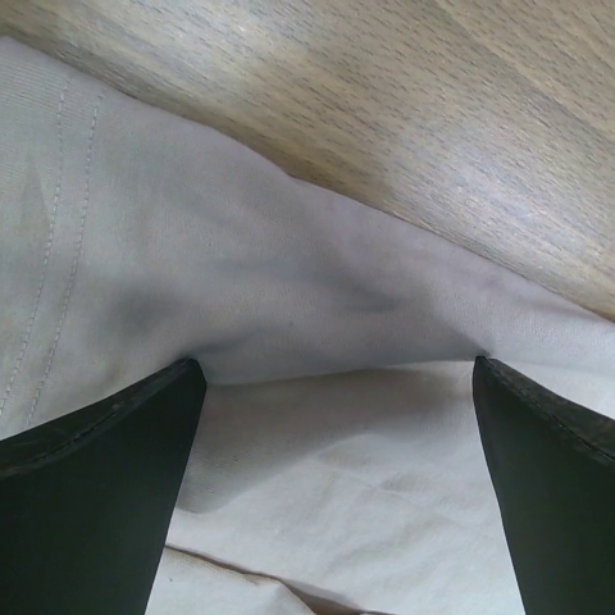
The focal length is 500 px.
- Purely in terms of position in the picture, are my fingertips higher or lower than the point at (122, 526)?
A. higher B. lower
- A
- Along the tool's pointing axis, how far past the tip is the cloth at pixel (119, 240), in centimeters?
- 2.0 centimeters
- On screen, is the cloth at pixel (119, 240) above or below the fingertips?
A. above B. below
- A
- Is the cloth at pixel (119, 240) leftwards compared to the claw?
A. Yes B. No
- A
